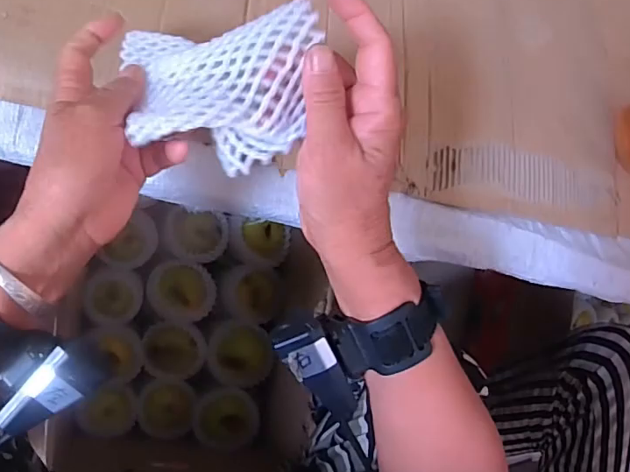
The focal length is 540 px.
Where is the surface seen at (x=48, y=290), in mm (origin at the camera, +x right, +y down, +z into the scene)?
(-131, 30, 244)

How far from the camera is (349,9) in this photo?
258mm

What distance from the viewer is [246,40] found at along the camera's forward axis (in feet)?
0.85

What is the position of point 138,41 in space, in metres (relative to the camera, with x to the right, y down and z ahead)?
(-0.100, -0.114, 0.287)

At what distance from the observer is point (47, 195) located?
0.741 feet

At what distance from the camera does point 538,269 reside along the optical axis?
452 millimetres

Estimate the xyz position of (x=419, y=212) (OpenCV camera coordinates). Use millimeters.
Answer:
(80, -16, 404)

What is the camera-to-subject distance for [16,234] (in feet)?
0.74

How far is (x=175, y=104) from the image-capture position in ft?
0.82

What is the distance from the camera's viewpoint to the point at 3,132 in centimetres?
31.0

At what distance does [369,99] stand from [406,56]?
172 millimetres

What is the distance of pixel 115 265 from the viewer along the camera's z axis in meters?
0.62

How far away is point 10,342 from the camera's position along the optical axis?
0.24m
